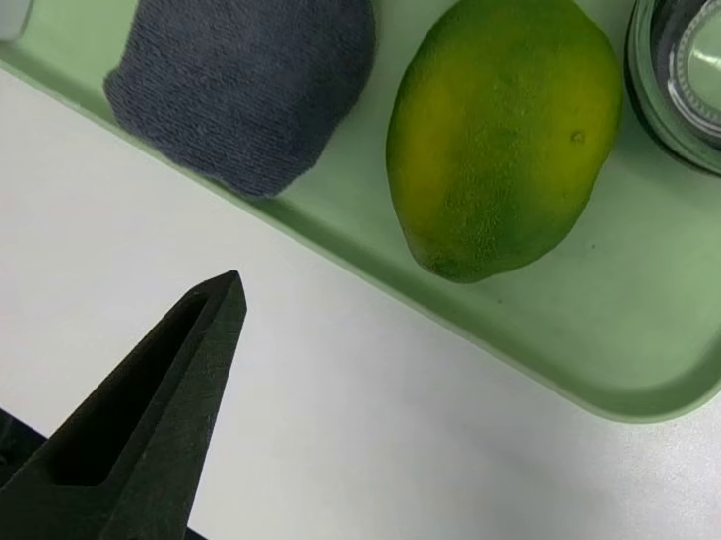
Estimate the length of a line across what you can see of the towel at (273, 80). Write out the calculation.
Actual size ~ 8.1 cm
Opposite edges: (103, 80), (366, 80)
Apparent size = 366 - 103 = 263 px
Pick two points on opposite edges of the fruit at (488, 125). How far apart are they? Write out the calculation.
Actual size ~ 6.0 cm
Opposite edges: (399, 86), (598, 175)
Apparent size = sqrt((598 - 399)**2 + (175 - 86)**2) = 218 px
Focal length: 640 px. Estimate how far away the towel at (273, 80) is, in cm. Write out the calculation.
Distance = focal length * actual size / apparent size = 640 * 8.1 / 263 = 19.7 cm
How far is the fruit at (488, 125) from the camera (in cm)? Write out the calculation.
Distance = focal length * actual size / apparent size = 640 * 6.0 / 218 = 17.6 cm
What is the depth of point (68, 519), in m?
0.072
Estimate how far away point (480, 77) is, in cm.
16.0
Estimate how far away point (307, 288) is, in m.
0.247
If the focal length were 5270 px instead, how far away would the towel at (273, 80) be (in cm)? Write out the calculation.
Distance = focal length * actual size / apparent size = 5270 * 8.1 / 263 = 162.3 cm
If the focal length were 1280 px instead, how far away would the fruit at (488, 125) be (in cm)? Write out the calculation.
Distance = focal length * actual size / apparent size = 1280 * 6.0 / 218 = 35.2 cm
